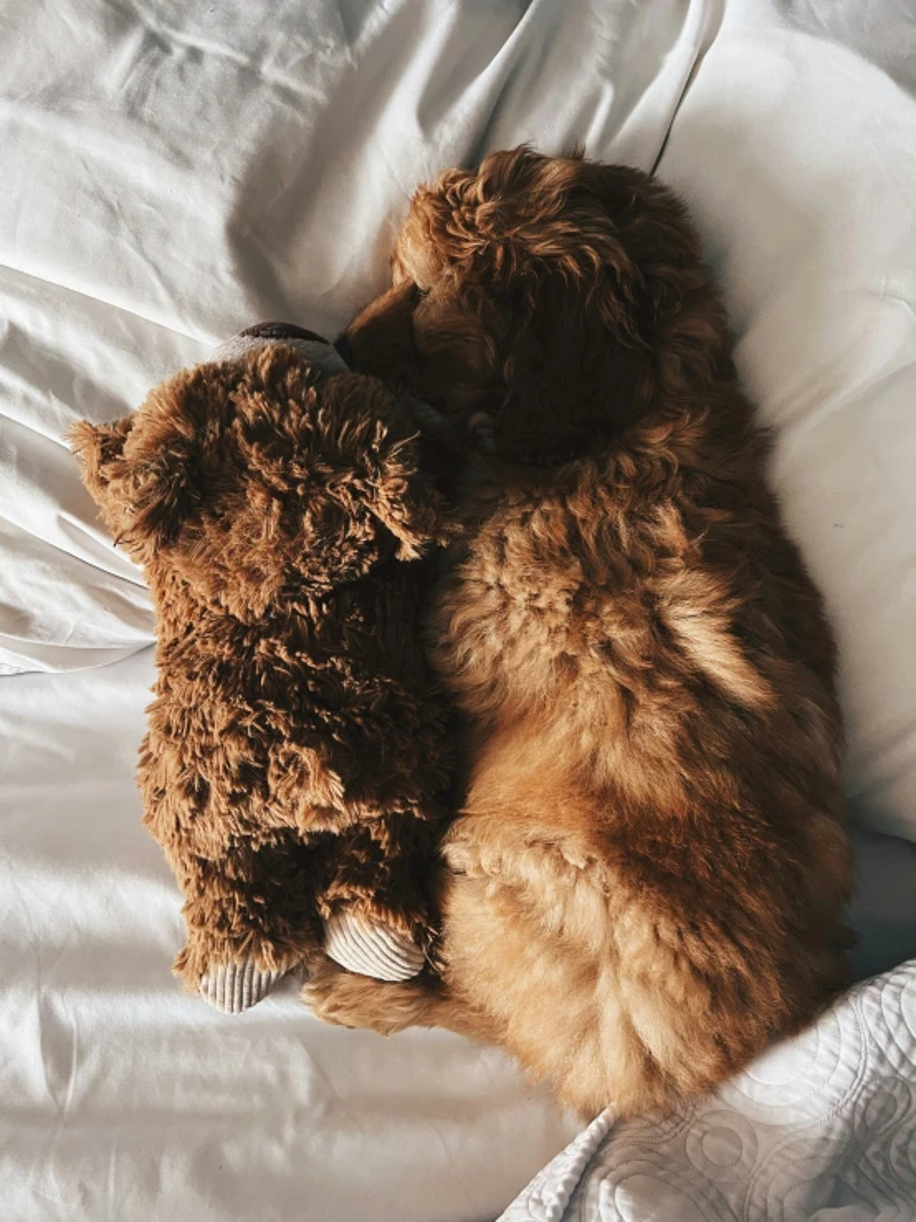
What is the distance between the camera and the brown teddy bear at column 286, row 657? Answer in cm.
55.0 cm
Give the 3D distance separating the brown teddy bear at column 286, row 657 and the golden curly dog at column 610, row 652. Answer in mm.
155 mm
